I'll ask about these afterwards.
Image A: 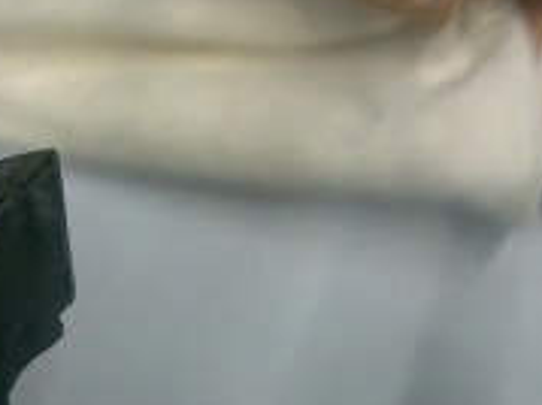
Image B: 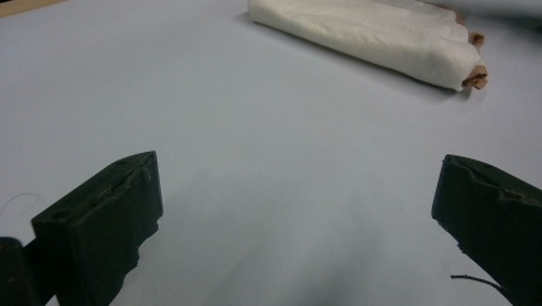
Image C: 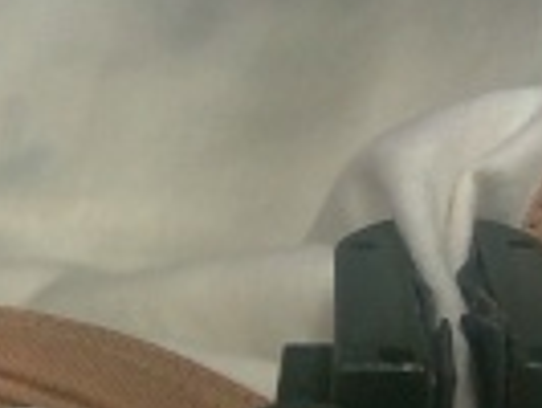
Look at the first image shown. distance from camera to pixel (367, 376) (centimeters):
15.3
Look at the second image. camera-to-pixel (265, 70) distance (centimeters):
23.4
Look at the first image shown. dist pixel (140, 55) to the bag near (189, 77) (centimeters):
1.7
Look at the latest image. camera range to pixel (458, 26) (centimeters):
19.5
